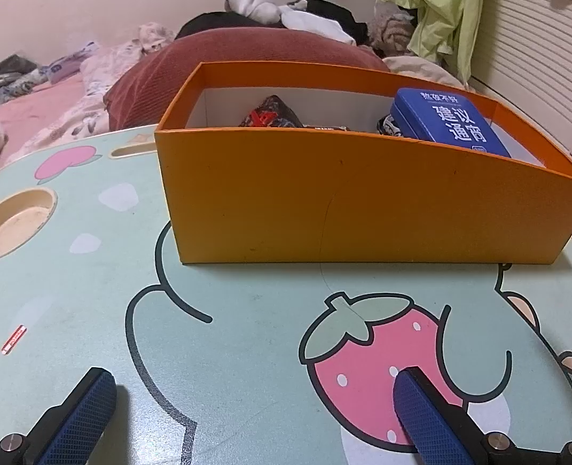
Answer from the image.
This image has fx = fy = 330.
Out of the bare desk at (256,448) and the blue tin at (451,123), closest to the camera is the bare desk.
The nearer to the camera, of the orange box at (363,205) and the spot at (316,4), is the orange box at (363,205).
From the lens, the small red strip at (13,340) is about 10.8 cm away.
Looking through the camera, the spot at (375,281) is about 15.0 cm away.
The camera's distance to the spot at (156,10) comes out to 101.8 cm.
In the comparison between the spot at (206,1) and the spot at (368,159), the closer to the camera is the spot at (368,159).
